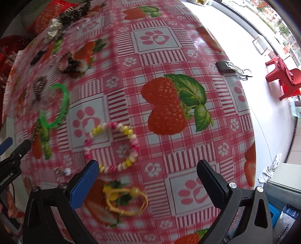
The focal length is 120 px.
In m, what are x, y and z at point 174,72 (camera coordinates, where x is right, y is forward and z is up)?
(0.037, 0.144, 0.077)

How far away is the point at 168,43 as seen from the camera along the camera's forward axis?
14.9 cm

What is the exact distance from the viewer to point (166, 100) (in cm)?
14.0

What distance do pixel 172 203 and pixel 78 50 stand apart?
30.9 centimetres

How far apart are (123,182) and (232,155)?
15.4 centimetres

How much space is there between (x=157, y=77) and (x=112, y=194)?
0.165 meters

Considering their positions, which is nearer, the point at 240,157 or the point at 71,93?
the point at 240,157

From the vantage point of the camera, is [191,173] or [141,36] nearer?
[191,173]

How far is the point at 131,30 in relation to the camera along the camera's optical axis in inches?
6.20

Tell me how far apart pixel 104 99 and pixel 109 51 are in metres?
0.089

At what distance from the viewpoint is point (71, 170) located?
0.460ft

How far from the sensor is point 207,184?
0.268 feet

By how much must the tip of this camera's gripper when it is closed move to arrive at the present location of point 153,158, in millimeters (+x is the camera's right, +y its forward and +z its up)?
(5, 6, 0)

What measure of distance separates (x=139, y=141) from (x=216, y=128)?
103 mm

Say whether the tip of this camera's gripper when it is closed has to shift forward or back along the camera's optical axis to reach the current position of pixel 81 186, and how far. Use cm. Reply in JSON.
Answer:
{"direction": "back", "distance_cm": 5.8}

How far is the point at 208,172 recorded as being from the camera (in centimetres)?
8.2

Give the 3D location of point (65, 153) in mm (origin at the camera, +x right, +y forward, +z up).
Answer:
(-127, 144, -40)

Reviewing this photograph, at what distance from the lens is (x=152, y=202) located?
0.130 metres

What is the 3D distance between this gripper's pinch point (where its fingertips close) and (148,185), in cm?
3.5

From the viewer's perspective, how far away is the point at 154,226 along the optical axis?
125 mm

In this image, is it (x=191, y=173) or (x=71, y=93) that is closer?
(x=191, y=173)

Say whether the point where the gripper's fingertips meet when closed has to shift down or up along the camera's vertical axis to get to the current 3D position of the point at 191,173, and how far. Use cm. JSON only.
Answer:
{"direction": "down", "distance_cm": 2.2}

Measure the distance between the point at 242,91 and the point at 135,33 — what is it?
0.210m

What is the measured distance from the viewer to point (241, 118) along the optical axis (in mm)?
133

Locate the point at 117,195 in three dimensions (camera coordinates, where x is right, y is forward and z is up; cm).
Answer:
(-3.8, 12.9, -8.8)
